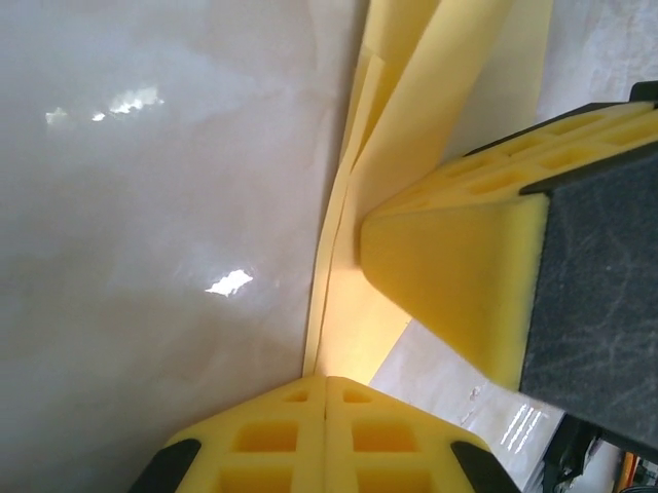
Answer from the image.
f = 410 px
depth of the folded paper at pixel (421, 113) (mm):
96
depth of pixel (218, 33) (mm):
60
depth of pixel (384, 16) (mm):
80
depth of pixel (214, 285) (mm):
70
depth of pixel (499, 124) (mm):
128
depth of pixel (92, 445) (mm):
61
